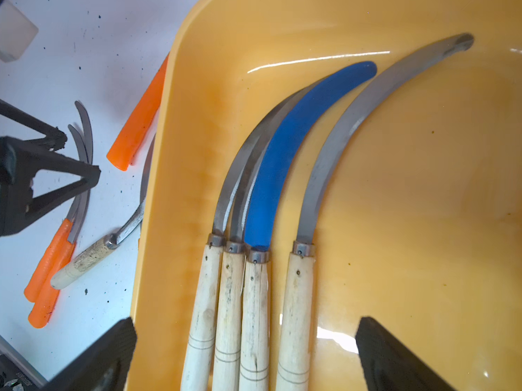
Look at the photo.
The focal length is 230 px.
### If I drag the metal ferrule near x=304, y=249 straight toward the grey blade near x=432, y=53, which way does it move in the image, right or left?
Right

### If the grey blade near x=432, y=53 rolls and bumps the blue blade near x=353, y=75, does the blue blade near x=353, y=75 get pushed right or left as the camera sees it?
Left

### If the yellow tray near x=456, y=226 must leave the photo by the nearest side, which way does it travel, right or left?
Right

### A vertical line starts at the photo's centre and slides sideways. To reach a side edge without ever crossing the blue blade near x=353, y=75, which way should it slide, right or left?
Left

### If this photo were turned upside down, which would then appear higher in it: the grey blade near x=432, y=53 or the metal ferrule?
The metal ferrule

